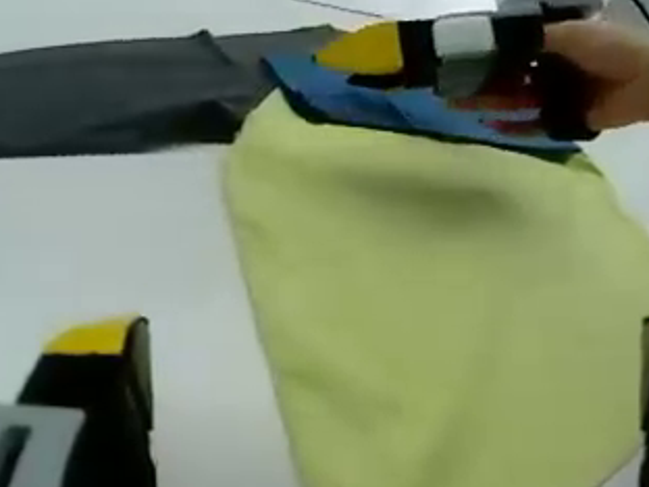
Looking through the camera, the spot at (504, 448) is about 16.7 centimeters away.
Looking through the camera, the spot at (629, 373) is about 21.2 centimeters away.
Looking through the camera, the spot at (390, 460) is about 15.6 centimeters away.
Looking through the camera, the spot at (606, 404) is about 19.3 centimeters away.
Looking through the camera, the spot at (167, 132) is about 24.3 centimeters away.
